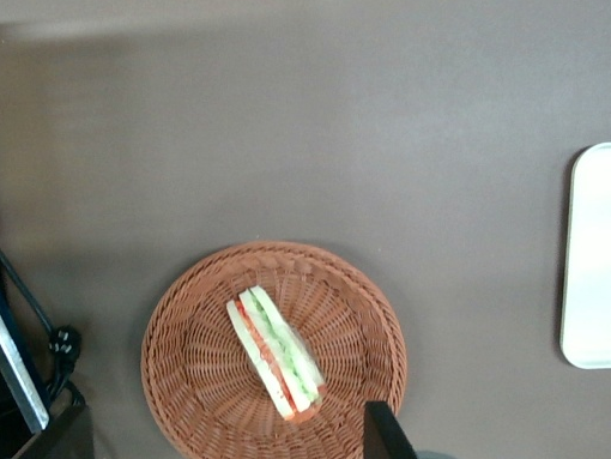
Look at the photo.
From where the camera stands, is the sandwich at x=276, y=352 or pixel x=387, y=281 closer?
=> the sandwich at x=276, y=352
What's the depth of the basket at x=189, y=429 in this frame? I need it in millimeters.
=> 530 millimeters
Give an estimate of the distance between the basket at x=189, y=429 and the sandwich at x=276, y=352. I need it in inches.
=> 6.6 inches
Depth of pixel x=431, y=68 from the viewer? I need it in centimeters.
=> 52.2 centimeters
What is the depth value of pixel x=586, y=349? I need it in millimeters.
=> 569 millimeters
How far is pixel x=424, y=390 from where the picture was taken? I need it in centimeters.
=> 57.3 centimeters
